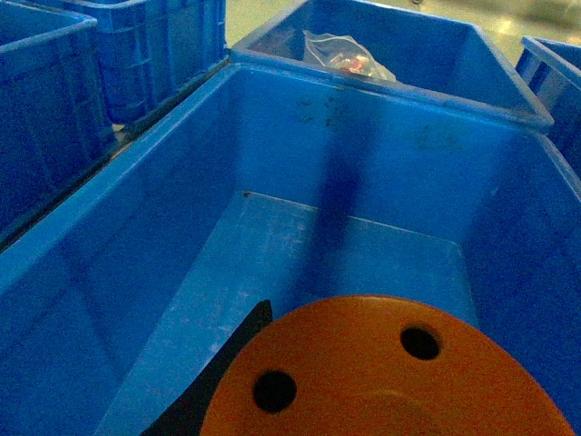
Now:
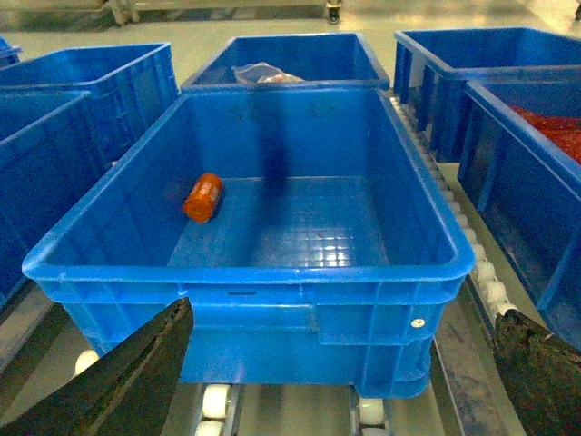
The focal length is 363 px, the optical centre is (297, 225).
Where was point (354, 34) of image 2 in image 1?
[471, 27]
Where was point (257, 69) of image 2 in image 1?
[337, 43]
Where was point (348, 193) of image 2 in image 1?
[434, 269]
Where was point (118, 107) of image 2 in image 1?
[138, 51]
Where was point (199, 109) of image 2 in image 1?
[252, 91]
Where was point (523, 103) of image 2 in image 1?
out of view
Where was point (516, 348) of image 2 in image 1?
on the gripper
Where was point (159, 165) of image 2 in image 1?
[165, 187]
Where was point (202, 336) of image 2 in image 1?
out of view
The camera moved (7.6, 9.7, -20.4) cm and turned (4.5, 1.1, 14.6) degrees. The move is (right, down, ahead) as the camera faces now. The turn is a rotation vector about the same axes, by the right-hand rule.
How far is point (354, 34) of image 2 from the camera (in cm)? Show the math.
In image 1: (471, 27)
Lens distortion: small
With the camera's turn undone = (471, 27) rotated by (-4.5, -1.1, -14.6) degrees = (406, 29)
Parallax in x = 406 - 354 = 52 px
Pixels from centre = 406 - 297 = 109 px
Depth = (focal length * move right - pixels from centre * move ahead) / parallax = (363 * 7.6 - 109 * (-20.4)) / 52 = (2758.8 - (-2223.6)) / 52 = 4982.4 / 52 = 95.8 cm
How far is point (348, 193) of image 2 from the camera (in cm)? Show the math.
In image 1: (434, 269)
Lens distortion: small
With the camera's turn undone = (434, 269) rotated by (-4.5, -1.1, -14.6) degrees = (438, 262)
Parallax in x = 438 - 348 = 90 px
Pixels from centre = 438 - 297 = 141 px
Depth = (focal length * move right - pixels from centre * move ahead) / parallax = (363 * 7.6 - 141 * (-20.4)) / 90 = (2758.8 - (-2876.4)) / 90 = 5635.2 / 90 = 62.6 cm
